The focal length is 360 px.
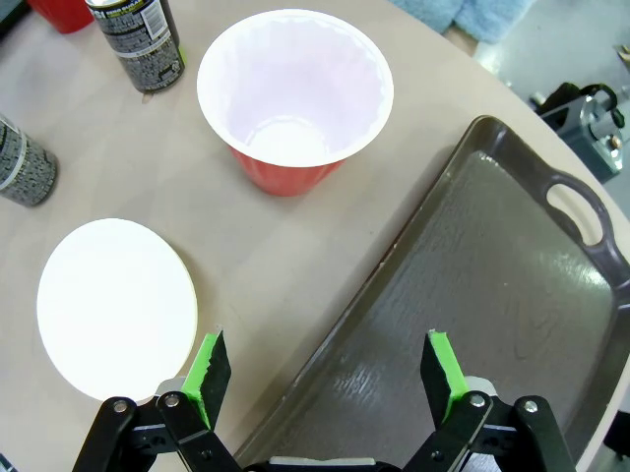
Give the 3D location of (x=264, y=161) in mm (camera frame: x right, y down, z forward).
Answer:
(-24, -36, 153)

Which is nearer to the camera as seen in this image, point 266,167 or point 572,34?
point 266,167

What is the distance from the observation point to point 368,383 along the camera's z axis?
0.243m

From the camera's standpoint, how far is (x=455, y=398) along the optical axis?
94 millimetres

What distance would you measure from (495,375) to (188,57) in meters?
0.374

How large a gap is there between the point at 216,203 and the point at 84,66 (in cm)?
20.1

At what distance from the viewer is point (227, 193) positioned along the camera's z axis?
255 millimetres

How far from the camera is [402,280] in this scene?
258 millimetres

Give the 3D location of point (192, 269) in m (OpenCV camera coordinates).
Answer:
(-0.091, 0.019, 0.243)

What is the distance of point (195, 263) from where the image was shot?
0.799 ft

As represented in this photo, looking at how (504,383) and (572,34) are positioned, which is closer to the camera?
(504,383)

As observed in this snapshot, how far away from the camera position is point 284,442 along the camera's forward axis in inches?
9.00

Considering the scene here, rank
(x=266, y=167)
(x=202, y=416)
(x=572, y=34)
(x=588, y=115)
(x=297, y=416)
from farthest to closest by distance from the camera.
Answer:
(x=572, y=34)
(x=588, y=115)
(x=297, y=416)
(x=266, y=167)
(x=202, y=416)

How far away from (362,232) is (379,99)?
4.44 inches

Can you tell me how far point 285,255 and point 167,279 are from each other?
0.088 m

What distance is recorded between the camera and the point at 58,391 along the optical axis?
211 mm

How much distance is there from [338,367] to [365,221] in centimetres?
10.8

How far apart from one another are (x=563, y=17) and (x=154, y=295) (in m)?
2.333

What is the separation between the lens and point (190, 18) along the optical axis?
0.898 ft

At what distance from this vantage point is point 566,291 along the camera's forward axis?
0.277 metres

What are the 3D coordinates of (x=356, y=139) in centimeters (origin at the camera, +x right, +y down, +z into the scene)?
(1.9, -5.4, 17.9)

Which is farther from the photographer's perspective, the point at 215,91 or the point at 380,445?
the point at 380,445

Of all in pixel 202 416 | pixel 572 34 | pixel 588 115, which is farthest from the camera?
pixel 572 34
